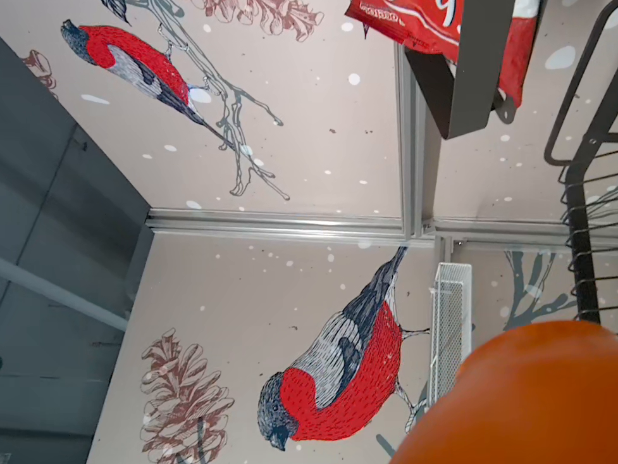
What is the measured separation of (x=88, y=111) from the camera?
2.361 ft

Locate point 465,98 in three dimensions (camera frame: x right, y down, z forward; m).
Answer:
(0.122, -0.096, 0.318)

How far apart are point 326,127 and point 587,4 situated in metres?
0.355

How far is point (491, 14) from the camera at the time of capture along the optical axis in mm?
262

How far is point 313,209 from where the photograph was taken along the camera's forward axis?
0.820 m

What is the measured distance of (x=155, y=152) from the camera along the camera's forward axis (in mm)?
774

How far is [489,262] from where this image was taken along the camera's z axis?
75.1cm

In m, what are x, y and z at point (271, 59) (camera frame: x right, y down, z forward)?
(-0.040, -0.201, 0.561)

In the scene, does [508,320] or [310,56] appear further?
[508,320]

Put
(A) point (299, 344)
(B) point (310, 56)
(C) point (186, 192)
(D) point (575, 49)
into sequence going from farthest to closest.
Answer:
(C) point (186, 192), (A) point (299, 344), (B) point (310, 56), (D) point (575, 49)

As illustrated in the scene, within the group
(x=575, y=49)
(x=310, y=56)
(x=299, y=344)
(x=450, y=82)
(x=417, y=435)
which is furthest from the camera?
(x=299, y=344)

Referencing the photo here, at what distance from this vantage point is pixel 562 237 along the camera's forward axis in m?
0.714

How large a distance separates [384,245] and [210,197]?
340mm

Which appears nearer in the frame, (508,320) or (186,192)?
(508,320)

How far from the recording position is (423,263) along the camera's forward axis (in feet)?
2.556

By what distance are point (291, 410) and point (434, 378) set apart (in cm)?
24.9

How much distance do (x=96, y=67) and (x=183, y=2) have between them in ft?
0.608

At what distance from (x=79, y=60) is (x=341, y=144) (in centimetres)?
36.0

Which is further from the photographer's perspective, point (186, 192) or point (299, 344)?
point (186, 192)

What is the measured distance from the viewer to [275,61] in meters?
0.563

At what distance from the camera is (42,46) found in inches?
24.71

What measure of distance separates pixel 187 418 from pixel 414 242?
0.493 m

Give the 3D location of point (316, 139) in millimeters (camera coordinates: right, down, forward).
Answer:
(18, -130, 664)
